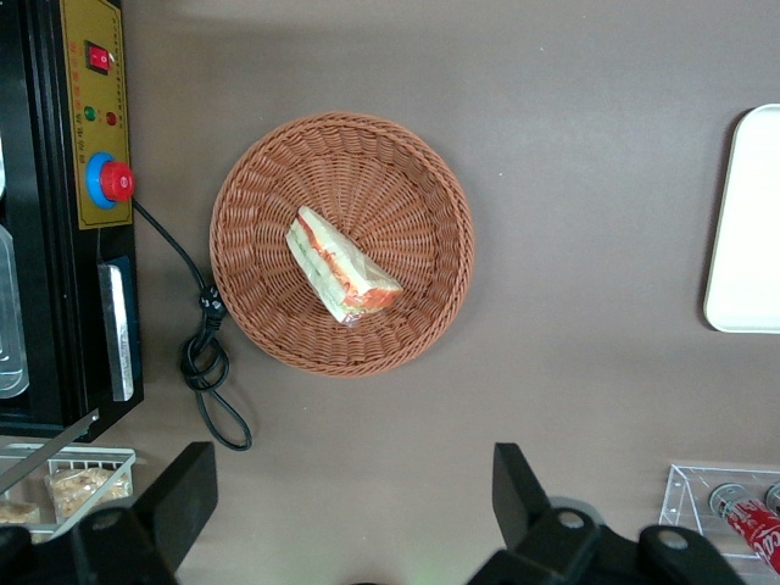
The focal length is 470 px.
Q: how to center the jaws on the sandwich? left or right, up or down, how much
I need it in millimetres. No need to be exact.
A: Left by 38 mm, up by 31 mm.
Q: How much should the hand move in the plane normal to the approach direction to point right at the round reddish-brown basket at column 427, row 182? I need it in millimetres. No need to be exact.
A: Right by 52 mm, up by 119 mm.
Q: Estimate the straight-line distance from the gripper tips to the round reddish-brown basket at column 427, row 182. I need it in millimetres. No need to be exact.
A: 404 mm.
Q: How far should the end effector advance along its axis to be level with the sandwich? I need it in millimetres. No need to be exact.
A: 322 mm.
